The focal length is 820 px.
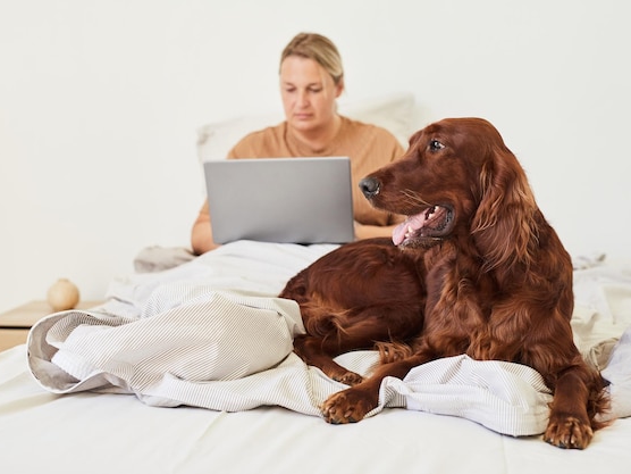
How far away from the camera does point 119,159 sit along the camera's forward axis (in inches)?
142

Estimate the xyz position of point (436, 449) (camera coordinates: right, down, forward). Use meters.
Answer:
(0.18, 0.32, 1.22)

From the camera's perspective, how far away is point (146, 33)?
356cm

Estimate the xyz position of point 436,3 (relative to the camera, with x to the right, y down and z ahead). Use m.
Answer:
(0.49, -0.94, 3.31)

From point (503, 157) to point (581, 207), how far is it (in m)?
1.86

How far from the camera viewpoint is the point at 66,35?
3.62 m

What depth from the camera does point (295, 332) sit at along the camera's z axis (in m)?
1.75

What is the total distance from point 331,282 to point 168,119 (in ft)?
6.48

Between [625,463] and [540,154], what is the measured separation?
7.27ft

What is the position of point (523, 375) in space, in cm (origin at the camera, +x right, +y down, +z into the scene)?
(37, 25, 146)

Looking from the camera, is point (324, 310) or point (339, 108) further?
point (339, 108)

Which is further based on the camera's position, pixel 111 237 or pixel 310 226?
pixel 111 237

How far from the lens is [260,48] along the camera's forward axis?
3.48 meters

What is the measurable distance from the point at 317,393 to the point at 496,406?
338mm

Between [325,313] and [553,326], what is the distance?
50 centimetres

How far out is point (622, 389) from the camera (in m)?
1.45

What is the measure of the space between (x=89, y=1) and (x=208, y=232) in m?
1.47

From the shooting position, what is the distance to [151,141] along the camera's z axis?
141 inches

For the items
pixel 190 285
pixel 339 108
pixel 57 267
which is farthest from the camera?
pixel 57 267

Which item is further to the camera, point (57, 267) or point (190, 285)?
point (57, 267)

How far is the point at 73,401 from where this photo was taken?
145cm

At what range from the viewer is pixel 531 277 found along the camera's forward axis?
1.52 metres

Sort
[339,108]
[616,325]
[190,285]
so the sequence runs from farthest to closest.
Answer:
[339,108], [616,325], [190,285]
